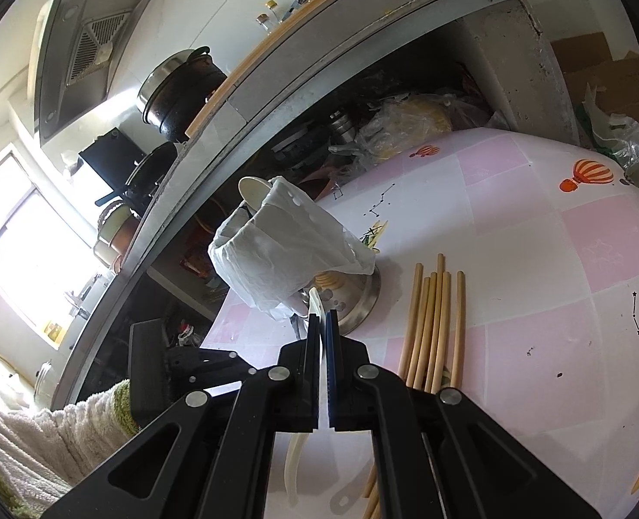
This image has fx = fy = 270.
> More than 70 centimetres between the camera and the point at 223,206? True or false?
True.
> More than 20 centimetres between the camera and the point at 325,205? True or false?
True.
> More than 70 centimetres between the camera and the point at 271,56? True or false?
False.
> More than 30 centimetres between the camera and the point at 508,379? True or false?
False.
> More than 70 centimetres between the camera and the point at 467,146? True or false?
False.
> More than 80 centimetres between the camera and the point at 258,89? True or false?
False.
